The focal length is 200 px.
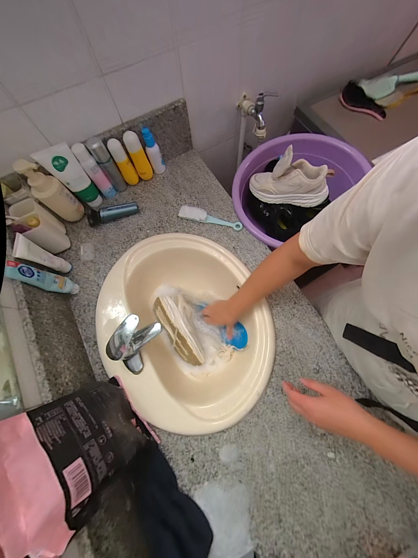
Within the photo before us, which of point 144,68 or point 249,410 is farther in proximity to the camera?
point 144,68

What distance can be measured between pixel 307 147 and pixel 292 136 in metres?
0.063

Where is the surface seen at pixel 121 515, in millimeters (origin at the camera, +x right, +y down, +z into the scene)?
(-164, 446, 373)

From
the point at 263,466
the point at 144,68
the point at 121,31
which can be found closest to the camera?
the point at 263,466

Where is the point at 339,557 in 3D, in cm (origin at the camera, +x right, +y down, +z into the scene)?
(25.8, 55.3, 39.2)

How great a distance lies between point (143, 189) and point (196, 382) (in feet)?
2.145

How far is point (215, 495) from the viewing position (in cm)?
42.5

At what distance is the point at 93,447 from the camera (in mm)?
331

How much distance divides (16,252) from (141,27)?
90.7 centimetres

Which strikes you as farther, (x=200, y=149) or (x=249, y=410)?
(x=200, y=149)

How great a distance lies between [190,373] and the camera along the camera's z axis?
1.920ft

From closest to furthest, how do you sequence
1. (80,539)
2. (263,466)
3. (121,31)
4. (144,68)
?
(80,539) → (263,466) → (144,68) → (121,31)

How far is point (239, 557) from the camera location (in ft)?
1.291

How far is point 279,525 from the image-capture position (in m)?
0.412

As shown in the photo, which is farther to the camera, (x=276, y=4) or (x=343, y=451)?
(x=276, y=4)

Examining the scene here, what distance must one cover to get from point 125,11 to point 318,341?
1.203m

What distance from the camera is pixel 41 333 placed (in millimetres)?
423

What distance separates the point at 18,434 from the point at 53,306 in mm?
293

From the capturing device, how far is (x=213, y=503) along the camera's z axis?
0.422 meters

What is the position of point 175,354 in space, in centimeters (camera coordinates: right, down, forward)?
(-10.6, 23.5, 61.5)

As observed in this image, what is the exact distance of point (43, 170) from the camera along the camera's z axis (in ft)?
1.763

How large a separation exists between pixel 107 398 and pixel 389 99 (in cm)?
129.4

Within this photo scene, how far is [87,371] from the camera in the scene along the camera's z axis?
0.498m
